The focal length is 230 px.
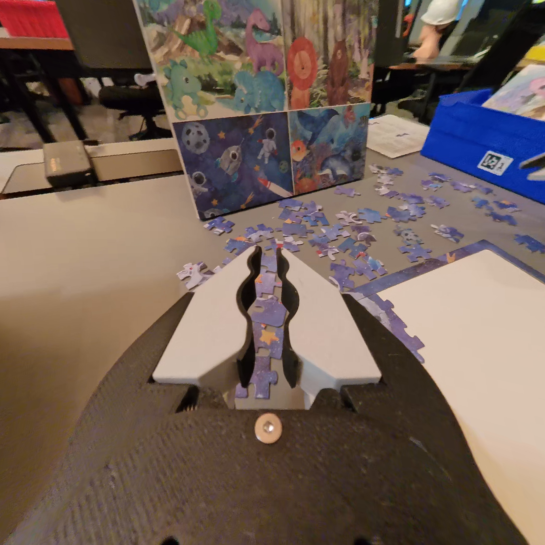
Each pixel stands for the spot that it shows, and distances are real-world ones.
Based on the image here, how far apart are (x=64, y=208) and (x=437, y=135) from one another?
66.1cm

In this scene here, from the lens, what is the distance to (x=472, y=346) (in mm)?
205

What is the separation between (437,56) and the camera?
2148mm

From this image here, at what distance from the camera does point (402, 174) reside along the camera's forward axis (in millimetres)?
436

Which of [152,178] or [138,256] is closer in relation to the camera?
[138,256]

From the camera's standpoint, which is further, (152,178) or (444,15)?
(444,15)

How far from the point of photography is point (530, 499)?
0.456 ft

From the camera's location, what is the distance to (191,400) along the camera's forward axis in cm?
6.0

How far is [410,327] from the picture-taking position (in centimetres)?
21.3

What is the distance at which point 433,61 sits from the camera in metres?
1.853

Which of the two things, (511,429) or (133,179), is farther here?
(133,179)

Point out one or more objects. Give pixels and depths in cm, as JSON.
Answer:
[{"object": "grey table", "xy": [88, 250], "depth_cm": 25.9}, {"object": "picture box", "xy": [265, 118], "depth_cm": 29.1}]

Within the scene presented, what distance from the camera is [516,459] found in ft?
0.496

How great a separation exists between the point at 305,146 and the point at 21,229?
0.380 meters

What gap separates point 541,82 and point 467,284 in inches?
22.28

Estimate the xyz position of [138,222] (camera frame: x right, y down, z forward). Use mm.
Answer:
(-174, -65, 298)

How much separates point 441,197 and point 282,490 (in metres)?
0.474

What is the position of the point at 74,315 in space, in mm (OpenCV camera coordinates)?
(-177, 39, 205)
